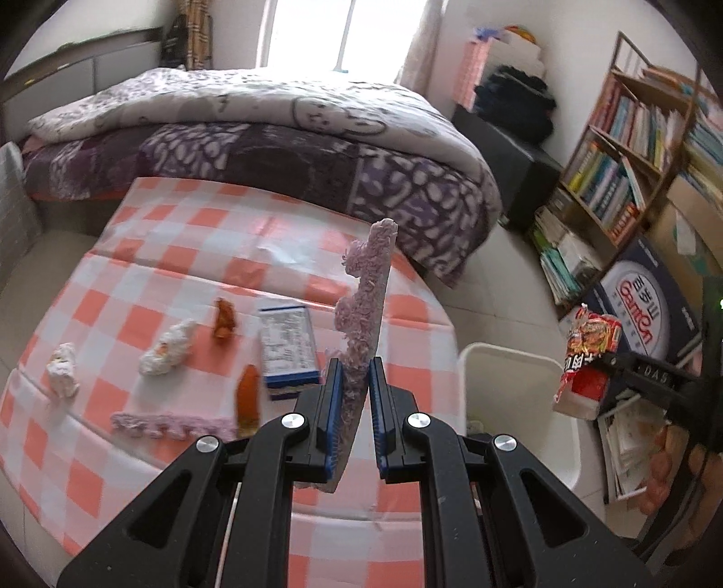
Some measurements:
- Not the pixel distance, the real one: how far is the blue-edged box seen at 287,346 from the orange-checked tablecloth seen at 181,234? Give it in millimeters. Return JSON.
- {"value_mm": 266}
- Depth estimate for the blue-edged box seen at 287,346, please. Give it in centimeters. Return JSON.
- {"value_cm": 28.6}
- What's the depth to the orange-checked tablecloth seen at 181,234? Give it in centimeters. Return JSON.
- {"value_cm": 36.8}
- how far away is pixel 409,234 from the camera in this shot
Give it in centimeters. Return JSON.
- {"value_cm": 53.1}
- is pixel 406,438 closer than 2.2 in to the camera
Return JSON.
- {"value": false}
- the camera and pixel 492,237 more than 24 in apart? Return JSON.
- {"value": true}
